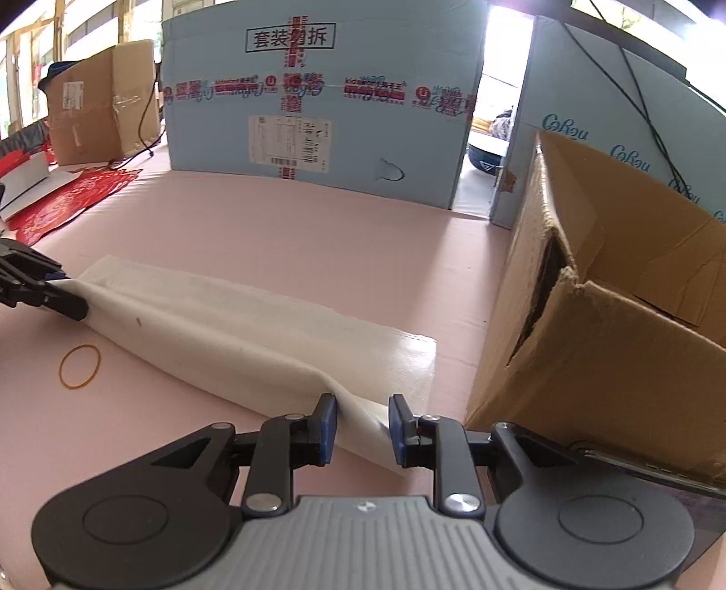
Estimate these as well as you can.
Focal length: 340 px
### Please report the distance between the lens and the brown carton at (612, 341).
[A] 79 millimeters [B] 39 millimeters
[A]

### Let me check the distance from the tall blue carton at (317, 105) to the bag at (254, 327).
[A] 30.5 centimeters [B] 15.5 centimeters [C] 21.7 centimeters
[A]

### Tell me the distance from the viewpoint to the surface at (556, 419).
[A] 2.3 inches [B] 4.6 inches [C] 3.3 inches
[B]

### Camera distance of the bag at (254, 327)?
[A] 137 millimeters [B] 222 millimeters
[B]

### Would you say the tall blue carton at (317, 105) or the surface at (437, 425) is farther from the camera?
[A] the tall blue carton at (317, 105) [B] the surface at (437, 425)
[A]

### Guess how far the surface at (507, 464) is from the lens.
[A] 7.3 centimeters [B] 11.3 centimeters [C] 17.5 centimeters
[A]

